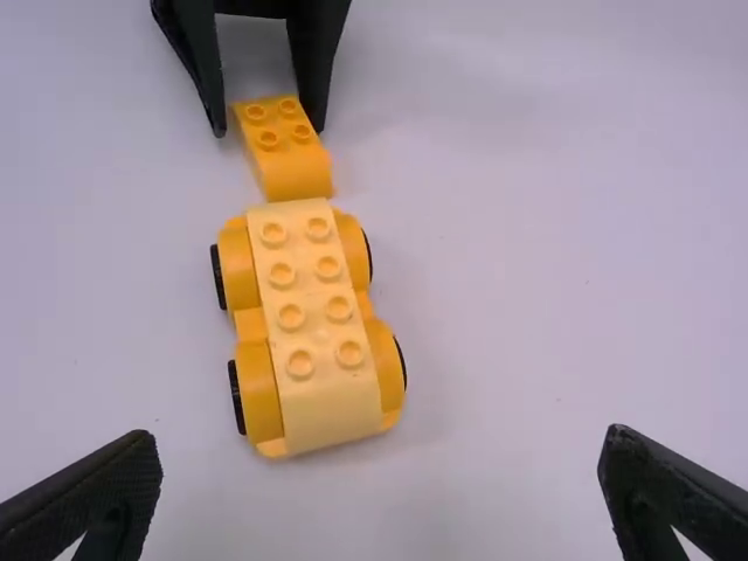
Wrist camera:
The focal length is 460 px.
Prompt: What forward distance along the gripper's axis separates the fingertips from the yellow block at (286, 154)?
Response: I'd say 137 millimetres.

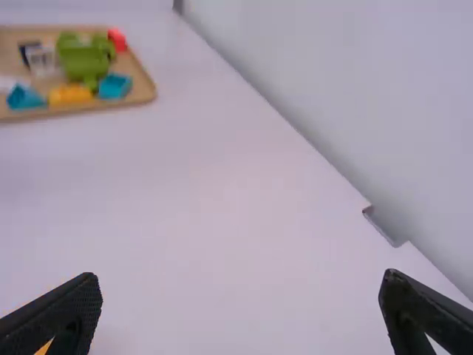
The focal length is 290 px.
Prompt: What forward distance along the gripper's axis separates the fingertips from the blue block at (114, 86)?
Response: I'd say 391 millimetres.

